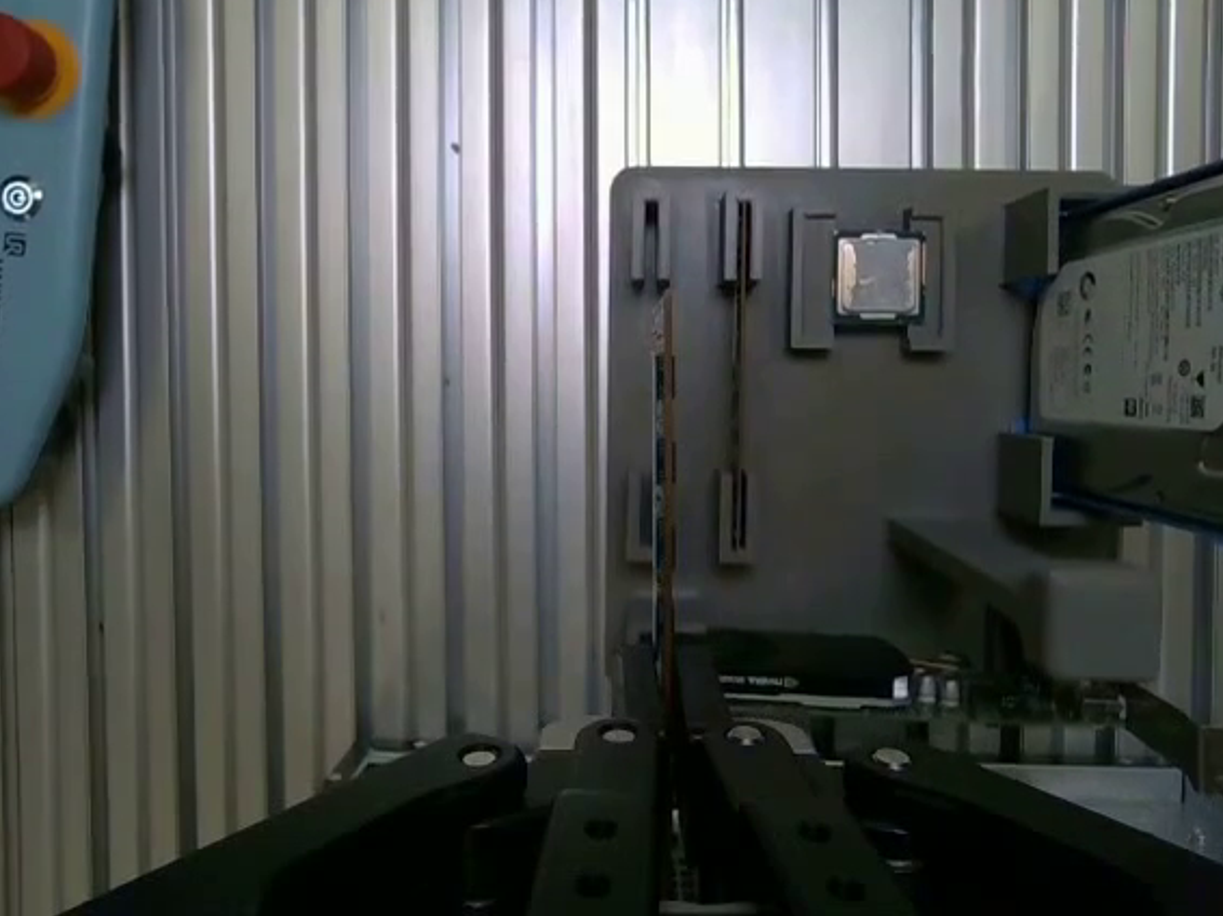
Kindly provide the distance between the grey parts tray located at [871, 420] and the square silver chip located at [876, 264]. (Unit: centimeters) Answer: 6.3
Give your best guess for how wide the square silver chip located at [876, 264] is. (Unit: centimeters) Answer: 3.3
